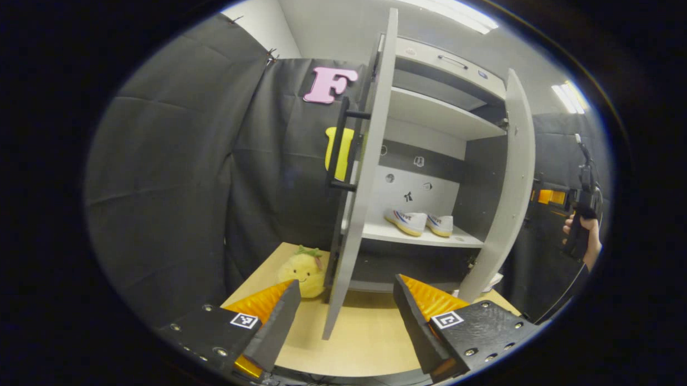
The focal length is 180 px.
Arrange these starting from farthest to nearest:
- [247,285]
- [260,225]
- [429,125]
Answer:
1. [260,225]
2. [429,125]
3. [247,285]

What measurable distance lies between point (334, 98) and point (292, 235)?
34.01 inches

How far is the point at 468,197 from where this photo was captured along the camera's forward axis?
0.630 meters

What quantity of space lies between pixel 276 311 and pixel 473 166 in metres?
0.848

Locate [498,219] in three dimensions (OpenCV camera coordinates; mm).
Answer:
(524, 98, 421)

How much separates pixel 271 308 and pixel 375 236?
413 millimetres

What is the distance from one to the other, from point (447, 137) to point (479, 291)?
0.750 m

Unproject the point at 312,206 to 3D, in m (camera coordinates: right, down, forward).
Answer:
(-0.154, 0.077, 0.873)

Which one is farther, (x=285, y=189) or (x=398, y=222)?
(x=285, y=189)

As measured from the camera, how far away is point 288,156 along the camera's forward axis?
0.833m

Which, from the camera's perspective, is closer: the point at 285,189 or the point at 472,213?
the point at 472,213

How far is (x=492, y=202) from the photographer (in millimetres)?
473

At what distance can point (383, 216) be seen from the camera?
665 mm

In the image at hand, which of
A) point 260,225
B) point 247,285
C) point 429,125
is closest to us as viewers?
point 247,285

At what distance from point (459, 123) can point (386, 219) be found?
0.499m

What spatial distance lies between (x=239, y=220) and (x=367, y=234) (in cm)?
77.0

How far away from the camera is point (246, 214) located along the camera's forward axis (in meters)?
0.865

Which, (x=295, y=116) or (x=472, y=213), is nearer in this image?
(x=472, y=213)

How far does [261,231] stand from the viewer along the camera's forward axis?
0.884 metres

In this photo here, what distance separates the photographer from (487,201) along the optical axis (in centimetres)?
50.1

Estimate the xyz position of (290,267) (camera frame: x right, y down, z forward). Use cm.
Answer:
(-17.7, 27.8, 51.3)

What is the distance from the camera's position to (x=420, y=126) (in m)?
0.679

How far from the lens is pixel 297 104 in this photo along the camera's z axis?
0.801 meters
